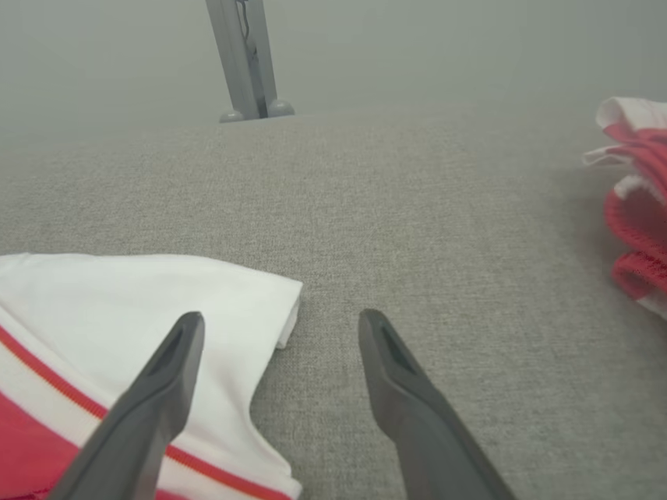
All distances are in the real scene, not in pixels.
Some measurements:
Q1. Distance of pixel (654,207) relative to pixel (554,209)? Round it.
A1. The distance is about 2 inches.

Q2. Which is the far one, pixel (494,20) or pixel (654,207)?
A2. That would be pixel (494,20).

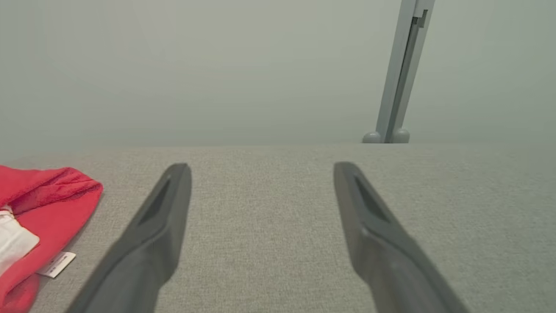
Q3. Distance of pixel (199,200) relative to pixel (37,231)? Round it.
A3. The distance is about 6 inches.

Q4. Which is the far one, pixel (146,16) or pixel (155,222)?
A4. That would be pixel (146,16).

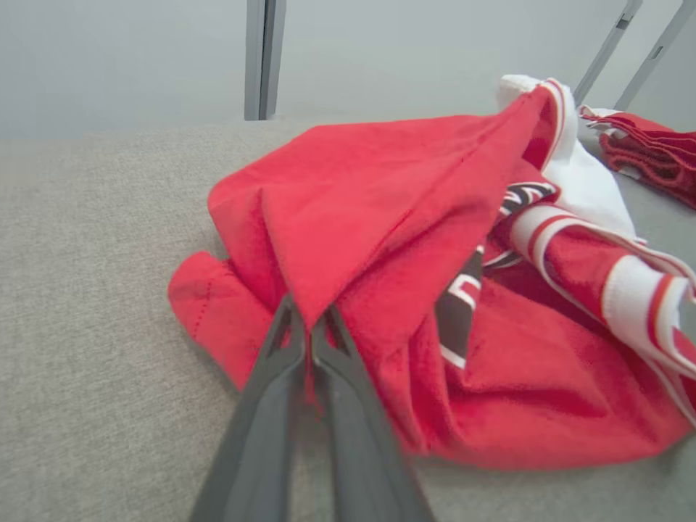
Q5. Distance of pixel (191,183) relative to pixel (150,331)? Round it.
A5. The distance is about 5 inches.

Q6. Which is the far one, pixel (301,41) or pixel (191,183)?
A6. That would be pixel (301,41).

